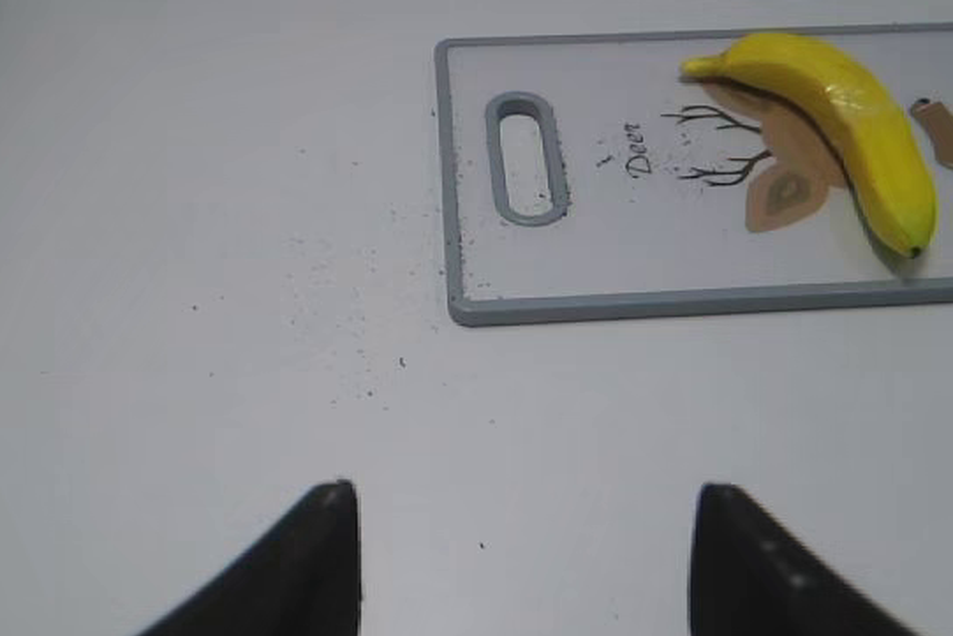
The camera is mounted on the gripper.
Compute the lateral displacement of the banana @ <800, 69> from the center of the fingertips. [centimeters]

15.9 cm to the right, more or less.

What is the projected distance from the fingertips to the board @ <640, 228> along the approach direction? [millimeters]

Approx. 340 mm.

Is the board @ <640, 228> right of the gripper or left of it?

Right, as far as I can tell.

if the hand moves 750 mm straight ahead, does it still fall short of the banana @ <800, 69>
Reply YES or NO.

NO

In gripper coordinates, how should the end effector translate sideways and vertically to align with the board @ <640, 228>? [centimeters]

Move 6.4 cm to the right and 4.1 cm down.

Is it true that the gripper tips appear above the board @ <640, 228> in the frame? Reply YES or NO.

NO.

